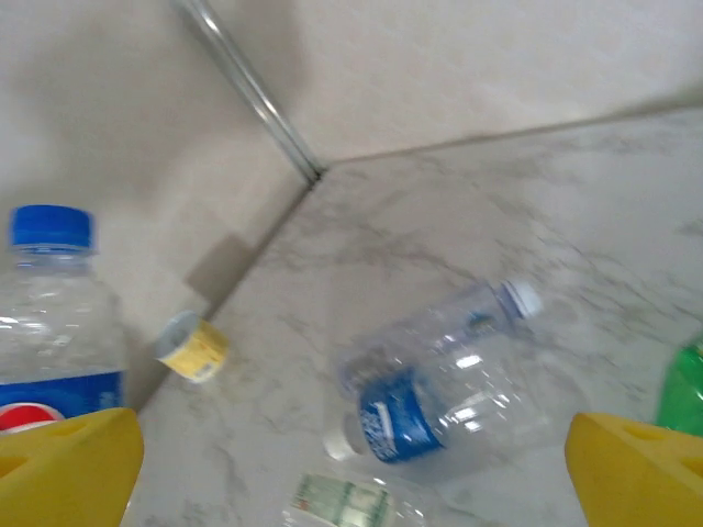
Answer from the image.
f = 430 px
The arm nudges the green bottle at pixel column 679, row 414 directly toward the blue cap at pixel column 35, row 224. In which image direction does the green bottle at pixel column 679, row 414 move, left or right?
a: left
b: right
a
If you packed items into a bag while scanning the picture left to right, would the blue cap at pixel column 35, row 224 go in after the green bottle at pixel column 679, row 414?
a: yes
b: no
b
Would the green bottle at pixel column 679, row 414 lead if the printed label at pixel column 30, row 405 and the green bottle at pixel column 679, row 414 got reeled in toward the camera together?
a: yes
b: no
b
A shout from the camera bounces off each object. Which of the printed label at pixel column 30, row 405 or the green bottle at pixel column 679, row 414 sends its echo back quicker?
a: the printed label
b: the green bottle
a
